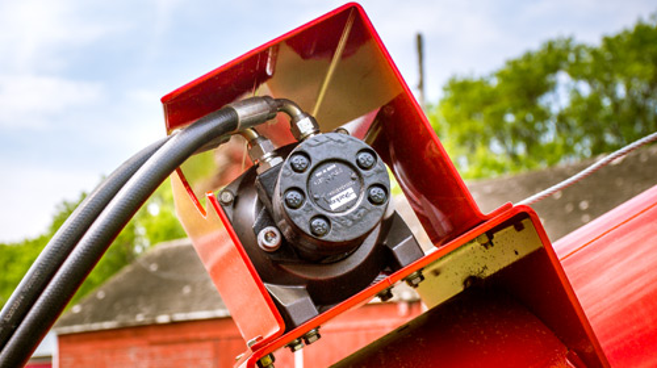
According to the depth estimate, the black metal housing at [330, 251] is 74.4 cm from the camera.
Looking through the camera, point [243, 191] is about 79.8 cm away.
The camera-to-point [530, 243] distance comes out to 77.0 cm.
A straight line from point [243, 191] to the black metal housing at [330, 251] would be 10.9 cm long.
